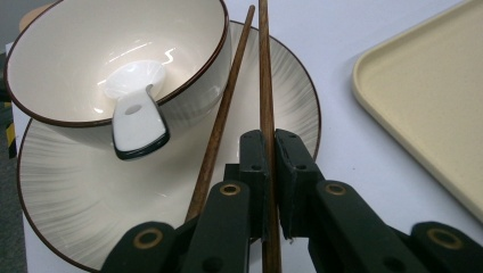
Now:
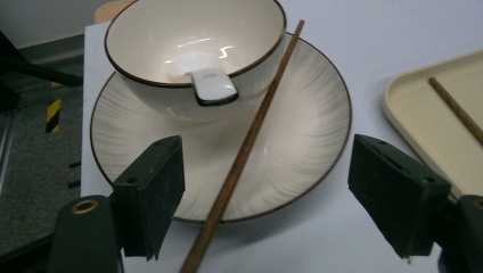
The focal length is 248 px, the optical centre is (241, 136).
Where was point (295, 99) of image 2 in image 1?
[258, 98]
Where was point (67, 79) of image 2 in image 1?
hidden
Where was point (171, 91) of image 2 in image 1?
[95, 130]
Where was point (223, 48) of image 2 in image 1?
[167, 51]
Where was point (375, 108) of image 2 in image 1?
[345, 93]
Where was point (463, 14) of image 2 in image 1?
out of view
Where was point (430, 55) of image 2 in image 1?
[394, 23]
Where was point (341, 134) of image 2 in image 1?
[311, 136]
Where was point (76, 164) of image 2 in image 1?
hidden
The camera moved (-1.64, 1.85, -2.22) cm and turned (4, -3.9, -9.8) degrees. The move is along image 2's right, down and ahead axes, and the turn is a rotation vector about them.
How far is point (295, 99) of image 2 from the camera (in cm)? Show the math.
In image 1: (258, 98)
Lens distortion: small
Without the rotation = (258, 98) rotated by (-4, 3.9, 9.8) degrees = (280, 120)
Shift in y = 120 − 99 = 21 px
Pixels from centre = 120 − 136 = -16 px
Depth = (focal length × move down − pixels from centre × move ahead) / shift = (248 × 1.85 − (-16) × (-2.22)) / 21 = (458.8 − 35.52) / 21 = 423.28 / 21 = 20.2 cm
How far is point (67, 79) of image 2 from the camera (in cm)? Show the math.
In image 1: hidden, so can't triangulate
Estimated depth ≈ 109.9 cm
